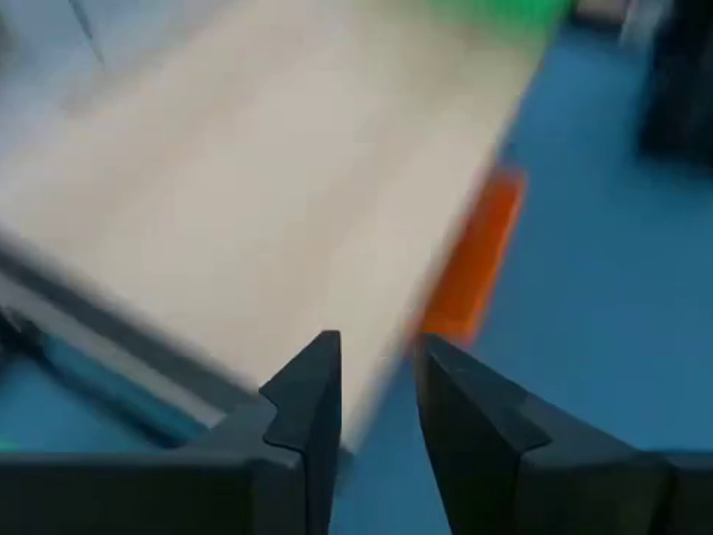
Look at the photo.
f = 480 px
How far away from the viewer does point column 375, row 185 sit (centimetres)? 23.1 centimetres
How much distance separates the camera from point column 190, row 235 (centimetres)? 20.5 centimetres
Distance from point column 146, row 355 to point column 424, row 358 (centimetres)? 11.9 centimetres
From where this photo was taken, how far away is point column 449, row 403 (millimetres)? 81 millimetres
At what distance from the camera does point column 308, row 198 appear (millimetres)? 223 millimetres
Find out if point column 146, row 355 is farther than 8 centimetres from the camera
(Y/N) Y
